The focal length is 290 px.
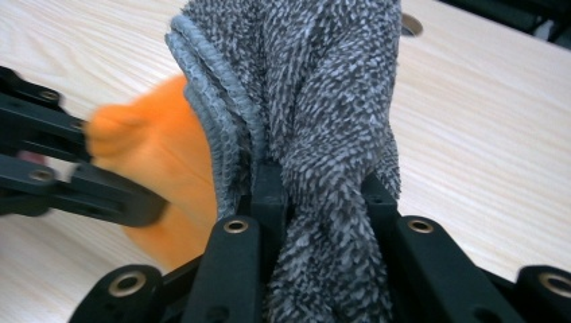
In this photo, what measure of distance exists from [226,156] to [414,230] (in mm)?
58

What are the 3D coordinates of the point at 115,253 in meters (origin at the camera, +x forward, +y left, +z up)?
(0.192, 0.112, -0.061)

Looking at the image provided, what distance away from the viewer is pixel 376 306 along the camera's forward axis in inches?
2.52

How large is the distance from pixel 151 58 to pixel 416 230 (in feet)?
0.960

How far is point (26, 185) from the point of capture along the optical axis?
11.6 centimetres

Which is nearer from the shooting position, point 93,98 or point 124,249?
point 124,249

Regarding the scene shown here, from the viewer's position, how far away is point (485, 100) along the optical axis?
1.030ft

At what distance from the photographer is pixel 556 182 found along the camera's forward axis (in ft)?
0.878

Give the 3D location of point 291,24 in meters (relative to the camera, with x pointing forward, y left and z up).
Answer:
(0.089, -0.002, 0.042)

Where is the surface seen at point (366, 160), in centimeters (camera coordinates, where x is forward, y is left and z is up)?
(7.8, -2.2, 0.0)

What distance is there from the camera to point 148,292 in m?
0.056

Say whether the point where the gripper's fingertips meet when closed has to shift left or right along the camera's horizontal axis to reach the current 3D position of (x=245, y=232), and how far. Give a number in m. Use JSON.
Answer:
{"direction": "left", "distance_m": 0.018}

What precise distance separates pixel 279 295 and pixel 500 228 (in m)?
0.245

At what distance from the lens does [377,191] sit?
0.081m

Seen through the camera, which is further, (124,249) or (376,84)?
(124,249)

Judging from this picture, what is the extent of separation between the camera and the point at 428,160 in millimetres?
262

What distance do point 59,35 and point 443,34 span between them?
43.0 centimetres

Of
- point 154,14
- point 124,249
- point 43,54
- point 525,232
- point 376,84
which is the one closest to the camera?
point 376,84

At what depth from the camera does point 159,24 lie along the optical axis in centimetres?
30.9

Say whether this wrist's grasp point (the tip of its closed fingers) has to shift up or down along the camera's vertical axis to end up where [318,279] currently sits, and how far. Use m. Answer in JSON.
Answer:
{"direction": "down", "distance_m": 0.022}

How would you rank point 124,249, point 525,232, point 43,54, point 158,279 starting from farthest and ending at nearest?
1. point 43,54
2. point 525,232
3. point 124,249
4. point 158,279

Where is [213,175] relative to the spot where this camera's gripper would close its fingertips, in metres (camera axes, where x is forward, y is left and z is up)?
(-0.014, 0.033, 0.002)

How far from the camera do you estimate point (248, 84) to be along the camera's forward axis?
9.3 cm

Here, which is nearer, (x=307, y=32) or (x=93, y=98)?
(x=307, y=32)

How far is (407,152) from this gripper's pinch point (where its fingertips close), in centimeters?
18.3

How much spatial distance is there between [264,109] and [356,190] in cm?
4.0
